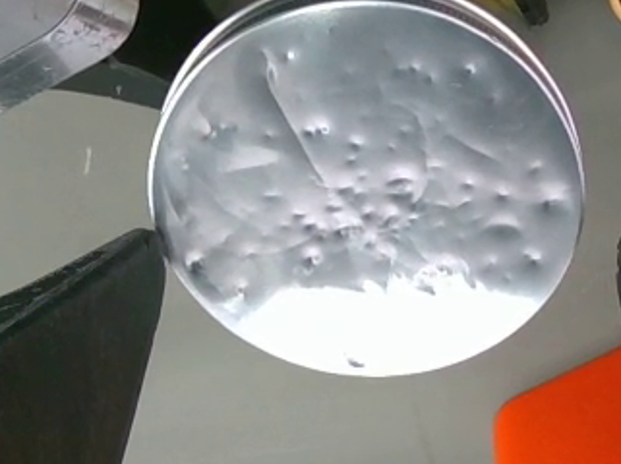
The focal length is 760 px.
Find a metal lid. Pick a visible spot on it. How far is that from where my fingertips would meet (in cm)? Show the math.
Where the fingertips would meet: pixel (389, 250), depth: about 14.9 cm
Metal lid: pixel (366, 184), depth: about 14.5 cm
Ahead = object depth - fingertip depth = 14.5 - 14.9 = -0.4 cm
Right of the fingertips: about -0.4 cm
Down from the fingertips: about -1.3 cm
Total distance = sqrt(ahead^2 + right^2 + down^2) = sqrt((-0.4)^2 + (-0.4)^2 + (-1.3)^2) = 1.4 cm
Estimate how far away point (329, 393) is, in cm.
31.3
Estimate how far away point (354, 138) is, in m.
0.141
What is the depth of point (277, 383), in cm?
31.2
